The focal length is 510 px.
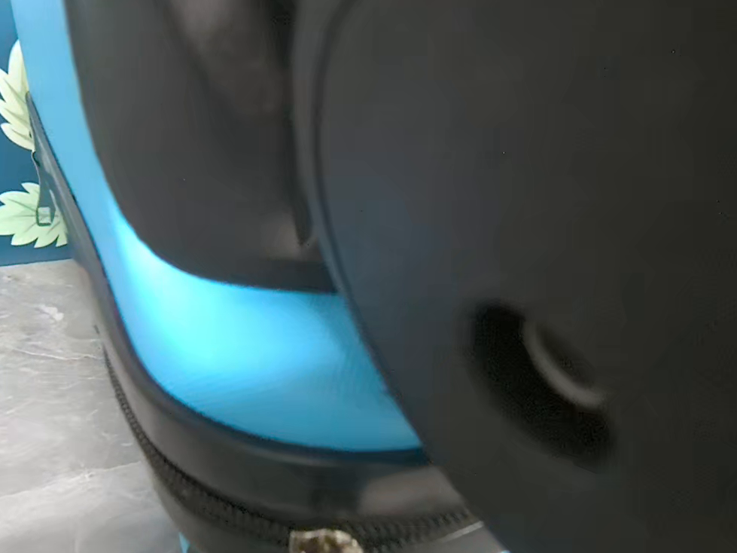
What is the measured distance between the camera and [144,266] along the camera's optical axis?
3.03 inches

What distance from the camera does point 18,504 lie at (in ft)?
0.635

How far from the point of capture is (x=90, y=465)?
0.712 feet

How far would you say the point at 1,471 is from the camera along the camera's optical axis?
0.207 meters

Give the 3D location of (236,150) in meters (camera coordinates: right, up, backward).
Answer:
(-0.018, 0.015, -0.067)

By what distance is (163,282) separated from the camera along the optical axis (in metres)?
0.077

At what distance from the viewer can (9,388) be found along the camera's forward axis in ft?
0.833

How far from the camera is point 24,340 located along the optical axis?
0.293m

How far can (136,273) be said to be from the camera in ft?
0.255

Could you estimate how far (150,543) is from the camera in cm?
18.7

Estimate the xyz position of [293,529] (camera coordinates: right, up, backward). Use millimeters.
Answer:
(-14, -43, -86)
